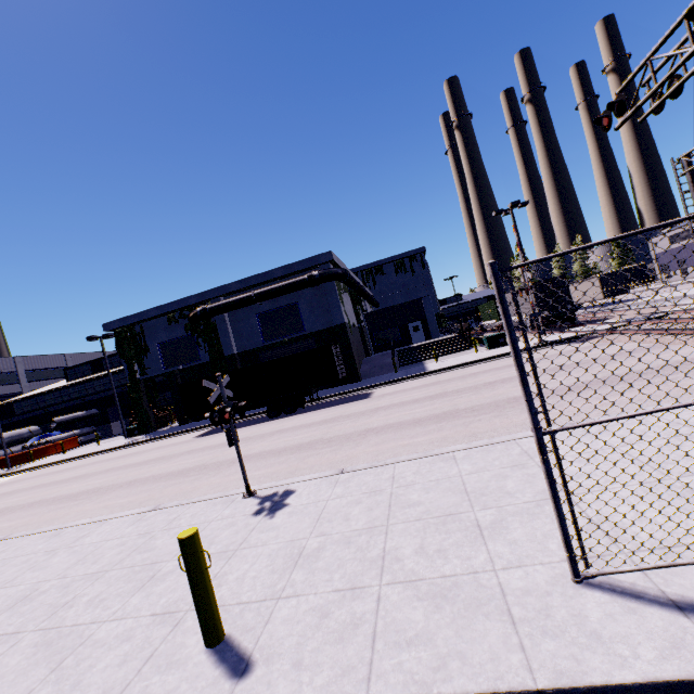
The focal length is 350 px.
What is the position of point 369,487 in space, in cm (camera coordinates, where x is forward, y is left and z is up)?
(667, -43, -270)

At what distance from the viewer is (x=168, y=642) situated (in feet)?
12.7

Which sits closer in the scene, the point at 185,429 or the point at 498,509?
the point at 498,509

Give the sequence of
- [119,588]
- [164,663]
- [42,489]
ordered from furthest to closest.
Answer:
[42,489] > [119,588] > [164,663]

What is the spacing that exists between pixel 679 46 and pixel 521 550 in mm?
14597

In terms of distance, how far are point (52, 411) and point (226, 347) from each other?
107ft

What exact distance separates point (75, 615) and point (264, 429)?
1346 cm

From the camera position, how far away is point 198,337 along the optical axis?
30859 mm

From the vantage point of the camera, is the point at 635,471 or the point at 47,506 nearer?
the point at 635,471

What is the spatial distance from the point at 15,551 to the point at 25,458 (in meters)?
37.4

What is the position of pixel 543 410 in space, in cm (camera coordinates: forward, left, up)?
(330, -187, -60)

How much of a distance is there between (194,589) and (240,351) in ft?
91.2

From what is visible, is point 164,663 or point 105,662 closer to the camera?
point 164,663

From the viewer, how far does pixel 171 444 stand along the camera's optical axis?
2236 centimetres

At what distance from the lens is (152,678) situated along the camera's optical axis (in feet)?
11.3

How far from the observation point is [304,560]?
480 centimetres

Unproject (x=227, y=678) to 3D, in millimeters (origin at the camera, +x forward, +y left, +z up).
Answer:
(3207, 1107, -3062)

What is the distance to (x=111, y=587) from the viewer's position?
17.9 feet

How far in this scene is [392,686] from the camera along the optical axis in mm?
2727

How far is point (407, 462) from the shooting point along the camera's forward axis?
7457 mm

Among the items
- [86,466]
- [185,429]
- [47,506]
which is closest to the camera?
[47,506]

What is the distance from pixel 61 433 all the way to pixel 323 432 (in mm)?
44801

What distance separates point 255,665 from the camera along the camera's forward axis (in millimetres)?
3270
